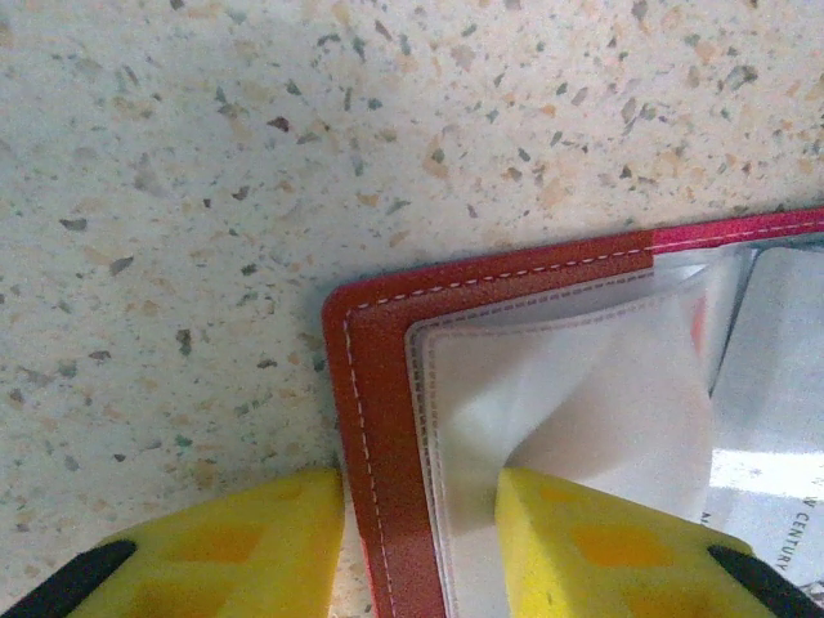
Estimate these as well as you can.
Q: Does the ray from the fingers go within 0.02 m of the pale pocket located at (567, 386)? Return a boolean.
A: False
